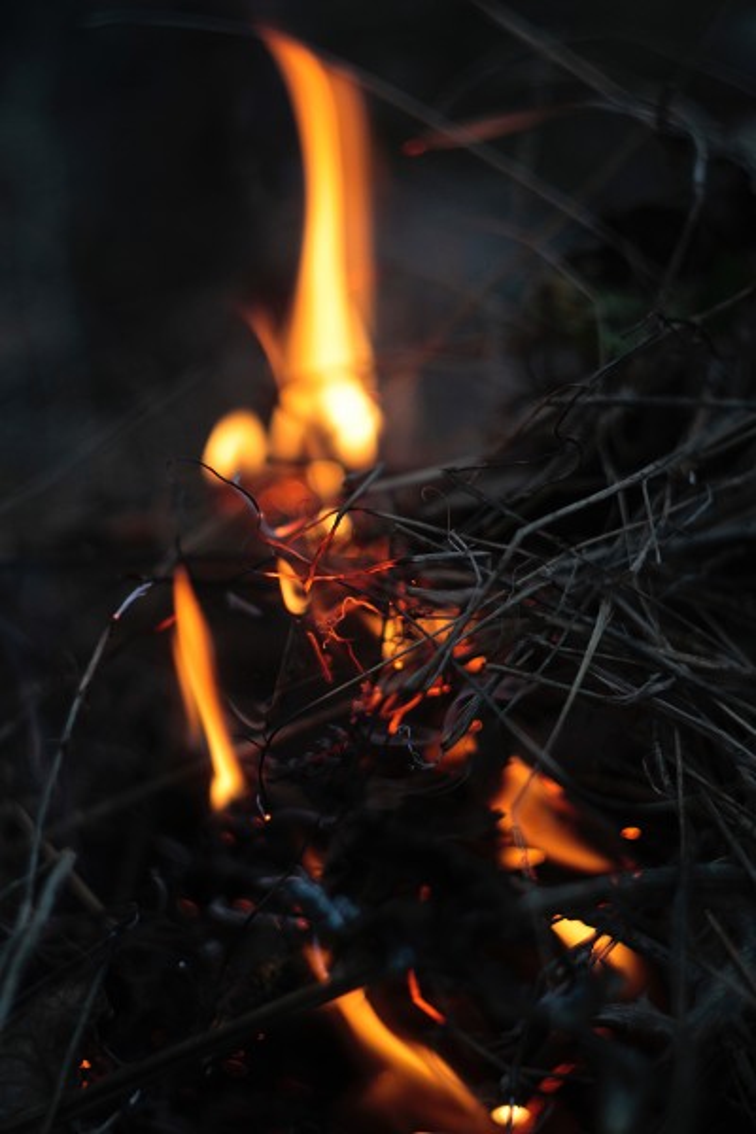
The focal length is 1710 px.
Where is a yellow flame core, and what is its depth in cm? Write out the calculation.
Pixel: (329, 273)
Edge pixels: (307, 50), (329, 454)
Size in pixels = √((329 − 307)² + (454 − 50)²) = 405 px
Real size ≈ 10.0 cm
Distance = focal length × real size ÷ size in pixels = 1710 × 10.0 ÷ 405 = 42.2 cm
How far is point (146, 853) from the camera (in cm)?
32.2
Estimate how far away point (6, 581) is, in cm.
39.6
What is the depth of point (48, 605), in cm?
39.0
